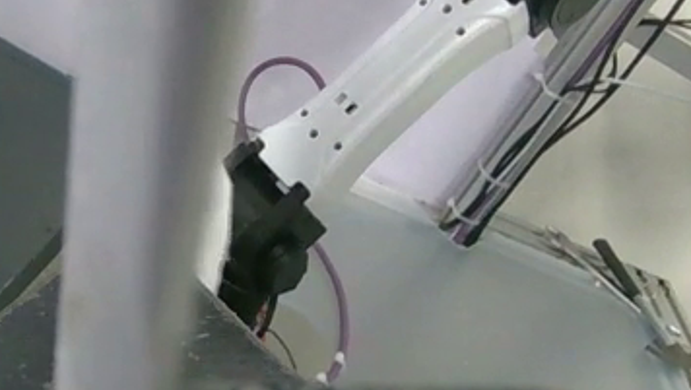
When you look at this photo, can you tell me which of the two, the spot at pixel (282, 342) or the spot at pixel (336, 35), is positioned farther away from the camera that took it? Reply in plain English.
The spot at pixel (336, 35) is deeper.
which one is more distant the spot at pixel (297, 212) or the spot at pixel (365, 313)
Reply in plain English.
Looks like the spot at pixel (365, 313).
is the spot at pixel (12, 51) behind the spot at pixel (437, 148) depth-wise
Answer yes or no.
No
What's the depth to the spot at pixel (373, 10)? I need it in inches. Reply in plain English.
Approximately 32.0 inches.
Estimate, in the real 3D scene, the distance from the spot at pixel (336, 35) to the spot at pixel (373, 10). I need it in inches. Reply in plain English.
Best guess: 1.7 inches.
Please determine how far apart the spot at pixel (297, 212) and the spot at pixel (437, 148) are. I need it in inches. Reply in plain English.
Just about 14.9 inches.
